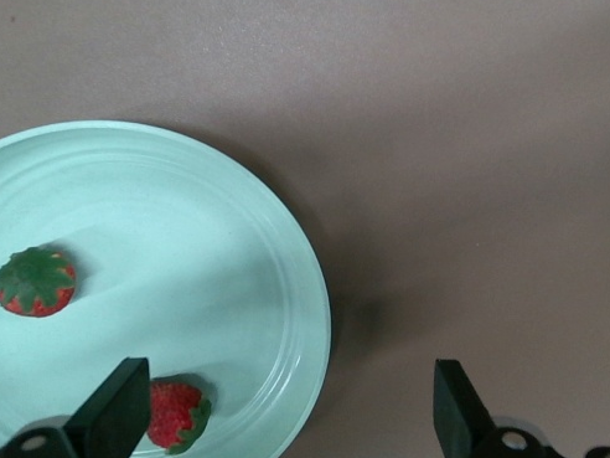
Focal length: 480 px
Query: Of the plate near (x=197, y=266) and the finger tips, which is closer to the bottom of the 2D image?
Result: the finger tips
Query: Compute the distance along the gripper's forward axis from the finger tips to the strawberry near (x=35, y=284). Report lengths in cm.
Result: 4 centimetres
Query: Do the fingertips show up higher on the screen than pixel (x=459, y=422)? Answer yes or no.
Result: yes
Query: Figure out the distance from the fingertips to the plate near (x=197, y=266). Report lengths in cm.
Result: 9 centimetres
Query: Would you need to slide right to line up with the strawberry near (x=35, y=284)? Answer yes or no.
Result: no
